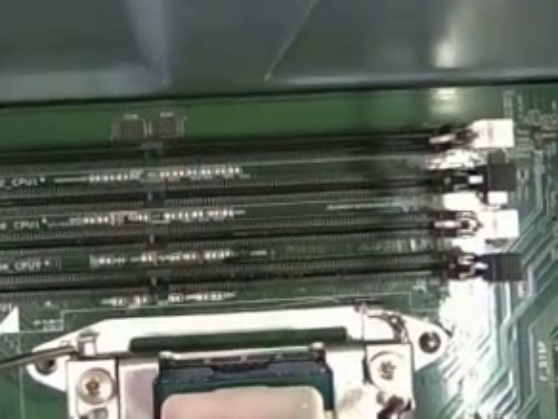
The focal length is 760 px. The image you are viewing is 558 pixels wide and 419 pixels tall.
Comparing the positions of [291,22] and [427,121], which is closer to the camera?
[291,22]

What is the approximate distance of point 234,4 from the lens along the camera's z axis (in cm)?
10.6

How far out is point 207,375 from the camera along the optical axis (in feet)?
0.595

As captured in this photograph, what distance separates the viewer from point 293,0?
4.24 inches

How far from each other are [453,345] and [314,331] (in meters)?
0.035

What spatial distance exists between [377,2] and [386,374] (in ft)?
0.335

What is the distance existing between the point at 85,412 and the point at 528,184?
123 millimetres

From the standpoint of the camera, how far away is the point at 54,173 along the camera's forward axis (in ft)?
0.588

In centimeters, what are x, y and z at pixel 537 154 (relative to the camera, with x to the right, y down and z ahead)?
(6.4, -1.4, 19.7)

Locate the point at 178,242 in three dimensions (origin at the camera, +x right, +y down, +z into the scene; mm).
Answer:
(-25, 8, 184)

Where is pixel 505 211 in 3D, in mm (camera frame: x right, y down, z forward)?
(51, 0, 178)

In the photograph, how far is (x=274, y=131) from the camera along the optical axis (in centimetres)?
18.6

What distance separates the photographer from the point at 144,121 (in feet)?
0.598

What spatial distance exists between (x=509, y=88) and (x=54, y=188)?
0.380 feet

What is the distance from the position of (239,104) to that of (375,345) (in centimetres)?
6.7

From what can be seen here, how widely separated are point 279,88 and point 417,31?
53 mm

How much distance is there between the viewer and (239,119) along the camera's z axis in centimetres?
18.5

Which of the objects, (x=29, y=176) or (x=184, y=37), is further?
(x=29, y=176)

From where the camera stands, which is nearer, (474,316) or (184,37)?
(184,37)

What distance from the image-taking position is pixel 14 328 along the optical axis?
0.180 meters

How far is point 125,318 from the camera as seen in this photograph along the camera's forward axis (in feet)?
0.599
